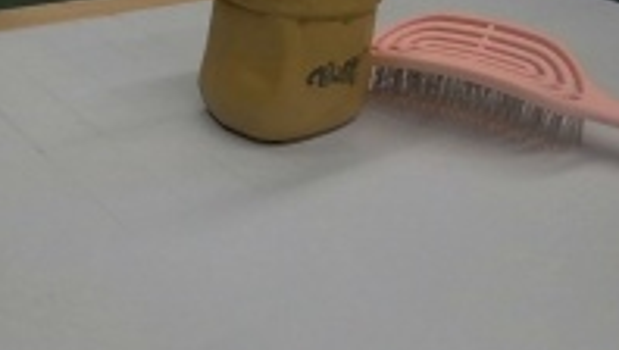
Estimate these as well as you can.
Input: In this image, which is closer: the surface at column 270, row 254 or the surface at column 276, row 151?
Output: surface at column 270, row 254
Input: Camera-to-surface at column 551, row 45 range, in cm? Round it. Just the number.
Output: 38
Input: what is distance of the surface at column 79, row 26 to the camera
In cm, please. Round it. Just the number.
Output: 44
Input: the surface at column 42, row 51 or the surface at column 173, row 142 nearer to camera
Output: surface at column 173, row 142
